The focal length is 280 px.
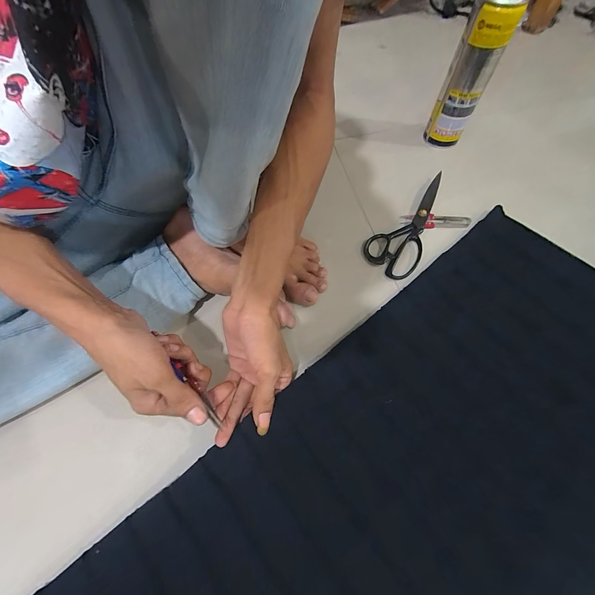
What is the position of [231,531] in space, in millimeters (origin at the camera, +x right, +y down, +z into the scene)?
(-64, 226, 271)

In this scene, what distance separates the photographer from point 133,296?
0.347 m

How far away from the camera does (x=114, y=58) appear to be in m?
0.184

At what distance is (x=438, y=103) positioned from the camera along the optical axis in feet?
1.619

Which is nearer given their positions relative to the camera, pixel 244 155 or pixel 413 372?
pixel 244 155

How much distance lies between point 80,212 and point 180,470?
0.308m

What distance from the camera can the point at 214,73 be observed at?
0.581 feet

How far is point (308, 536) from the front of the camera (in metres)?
0.275

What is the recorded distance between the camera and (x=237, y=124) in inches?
7.73

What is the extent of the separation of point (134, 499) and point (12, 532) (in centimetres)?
12.1

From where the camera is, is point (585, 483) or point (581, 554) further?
point (585, 483)

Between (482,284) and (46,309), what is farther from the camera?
(482,284)

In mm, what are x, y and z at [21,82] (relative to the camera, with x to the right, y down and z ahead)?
(-161, -125, 163)

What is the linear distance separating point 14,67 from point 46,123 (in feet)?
0.100

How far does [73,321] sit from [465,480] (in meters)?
0.415

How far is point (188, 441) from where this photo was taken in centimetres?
32.1

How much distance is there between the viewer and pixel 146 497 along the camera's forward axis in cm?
29.8

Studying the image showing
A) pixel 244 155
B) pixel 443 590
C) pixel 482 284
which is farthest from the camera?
pixel 482 284

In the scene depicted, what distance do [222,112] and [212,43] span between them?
39 millimetres

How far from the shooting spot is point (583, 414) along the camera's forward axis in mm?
344

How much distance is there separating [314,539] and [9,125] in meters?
0.407

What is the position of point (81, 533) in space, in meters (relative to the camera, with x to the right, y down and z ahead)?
(-0.218, 0.239, 0.284)

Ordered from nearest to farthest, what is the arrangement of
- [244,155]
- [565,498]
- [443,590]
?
[244,155], [443,590], [565,498]
